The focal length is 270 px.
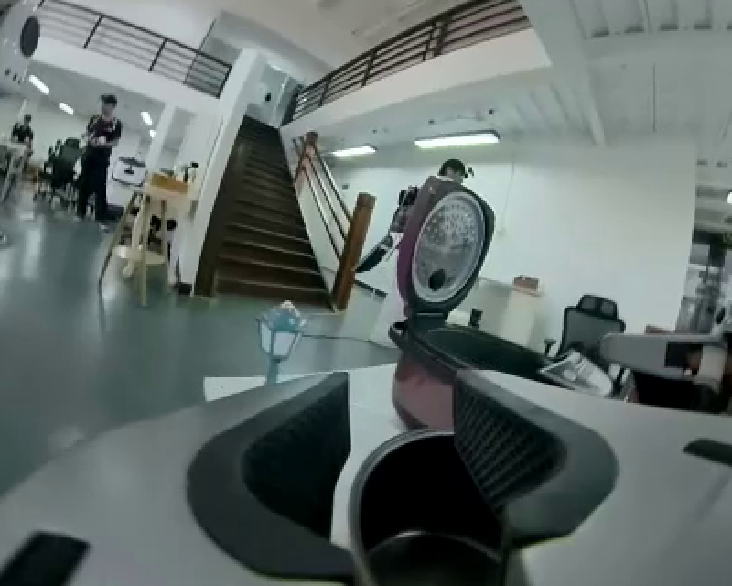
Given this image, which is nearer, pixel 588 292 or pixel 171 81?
pixel 588 292

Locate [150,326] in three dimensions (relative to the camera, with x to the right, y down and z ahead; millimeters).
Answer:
(-1292, 247, 1498)

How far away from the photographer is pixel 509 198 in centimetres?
279.2

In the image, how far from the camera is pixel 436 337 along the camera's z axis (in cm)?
54.2

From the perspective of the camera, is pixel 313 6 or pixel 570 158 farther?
pixel 313 6

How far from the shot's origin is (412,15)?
11.806 ft

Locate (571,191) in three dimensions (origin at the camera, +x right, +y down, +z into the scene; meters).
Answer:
(2.132, -0.990, 2.255)

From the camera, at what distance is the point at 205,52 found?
3.74 metres

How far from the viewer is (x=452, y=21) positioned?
202.4cm

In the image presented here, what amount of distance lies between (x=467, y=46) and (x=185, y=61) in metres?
5.17

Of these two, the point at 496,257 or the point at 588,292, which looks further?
the point at 496,257

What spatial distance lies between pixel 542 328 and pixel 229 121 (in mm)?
3437

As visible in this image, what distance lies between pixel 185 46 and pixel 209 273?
15.664 feet

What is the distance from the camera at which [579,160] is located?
7.099 ft

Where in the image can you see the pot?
(427, 544)

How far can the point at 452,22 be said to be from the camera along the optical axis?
2.03 metres

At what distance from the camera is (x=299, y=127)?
174.83 inches

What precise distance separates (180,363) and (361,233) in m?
2.05
